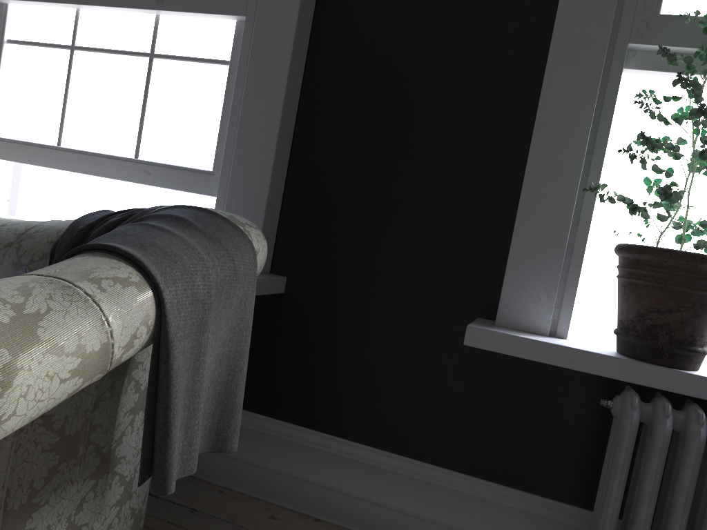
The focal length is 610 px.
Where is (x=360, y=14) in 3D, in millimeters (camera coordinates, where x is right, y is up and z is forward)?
(28, 1024, 2381)

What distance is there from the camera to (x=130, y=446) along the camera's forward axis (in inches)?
58.8

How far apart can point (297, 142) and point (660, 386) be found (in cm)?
157

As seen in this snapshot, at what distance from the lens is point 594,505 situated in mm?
2146

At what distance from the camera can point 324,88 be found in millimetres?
2432

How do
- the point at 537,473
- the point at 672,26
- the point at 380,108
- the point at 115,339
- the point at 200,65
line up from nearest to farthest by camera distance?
1. the point at 115,339
2. the point at 672,26
3. the point at 537,473
4. the point at 380,108
5. the point at 200,65

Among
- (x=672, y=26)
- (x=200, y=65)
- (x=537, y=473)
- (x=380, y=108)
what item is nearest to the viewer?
(x=672, y=26)

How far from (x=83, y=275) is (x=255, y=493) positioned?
1710mm

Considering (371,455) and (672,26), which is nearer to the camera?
(672,26)

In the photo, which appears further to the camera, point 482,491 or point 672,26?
point 482,491

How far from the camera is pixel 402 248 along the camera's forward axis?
7.69ft

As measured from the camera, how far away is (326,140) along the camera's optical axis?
7.98 ft

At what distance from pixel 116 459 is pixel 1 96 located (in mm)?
2249

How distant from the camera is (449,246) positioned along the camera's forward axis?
7.50 ft

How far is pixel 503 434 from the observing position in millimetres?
2238

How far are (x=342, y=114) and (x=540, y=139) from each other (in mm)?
779

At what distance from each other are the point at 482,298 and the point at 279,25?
129cm

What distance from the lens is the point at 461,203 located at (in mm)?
2273

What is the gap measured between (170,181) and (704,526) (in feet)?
7.39

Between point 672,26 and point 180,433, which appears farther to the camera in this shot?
point 672,26

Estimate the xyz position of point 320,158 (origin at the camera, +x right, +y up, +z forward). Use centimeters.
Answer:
(-13, 47, 244)

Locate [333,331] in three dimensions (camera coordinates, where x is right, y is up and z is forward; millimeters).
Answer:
(-78, -216, 2436)

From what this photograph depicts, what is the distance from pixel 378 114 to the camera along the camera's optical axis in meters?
2.36
